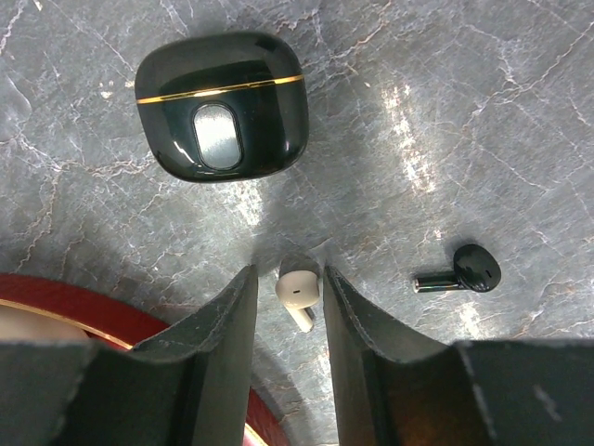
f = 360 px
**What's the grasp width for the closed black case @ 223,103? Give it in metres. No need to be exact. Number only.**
0.05

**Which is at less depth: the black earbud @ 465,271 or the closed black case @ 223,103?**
closed black case

